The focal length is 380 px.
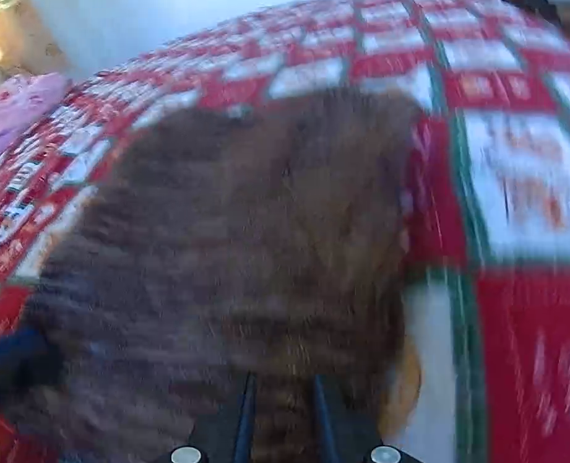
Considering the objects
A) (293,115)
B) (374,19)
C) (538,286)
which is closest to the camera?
(538,286)

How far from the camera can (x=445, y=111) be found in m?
0.260

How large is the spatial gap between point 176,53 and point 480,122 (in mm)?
937

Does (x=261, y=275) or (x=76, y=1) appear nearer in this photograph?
(x=261, y=275)

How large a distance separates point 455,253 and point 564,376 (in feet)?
0.243

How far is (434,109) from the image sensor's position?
0.875 feet

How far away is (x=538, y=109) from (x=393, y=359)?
9.42 inches

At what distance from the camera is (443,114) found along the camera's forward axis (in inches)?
10.15

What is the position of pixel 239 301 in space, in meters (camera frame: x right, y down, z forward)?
(-0.017, 0.026, 0.141)

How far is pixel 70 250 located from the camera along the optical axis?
18.5 centimetres

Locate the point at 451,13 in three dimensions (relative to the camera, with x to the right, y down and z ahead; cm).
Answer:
(26.0, -35.6, 49.2)

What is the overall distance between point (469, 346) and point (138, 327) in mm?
135

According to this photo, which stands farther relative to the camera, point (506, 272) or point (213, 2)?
point (213, 2)

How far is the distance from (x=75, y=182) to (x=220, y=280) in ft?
1.183

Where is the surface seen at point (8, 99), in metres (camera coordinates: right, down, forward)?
(-1.108, -0.586, 1.181)

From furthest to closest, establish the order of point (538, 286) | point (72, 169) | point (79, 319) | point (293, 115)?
1. point (72, 169)
2. point (293, 115)
3. point (79, 319)
4. point (538, 286)

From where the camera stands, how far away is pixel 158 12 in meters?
2.037

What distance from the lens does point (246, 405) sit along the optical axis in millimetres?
93

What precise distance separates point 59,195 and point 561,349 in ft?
1.624

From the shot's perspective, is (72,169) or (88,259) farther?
(72,169)

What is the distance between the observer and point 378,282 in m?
0.129

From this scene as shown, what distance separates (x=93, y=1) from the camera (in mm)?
1979

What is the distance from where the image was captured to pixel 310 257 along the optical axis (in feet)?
0.465
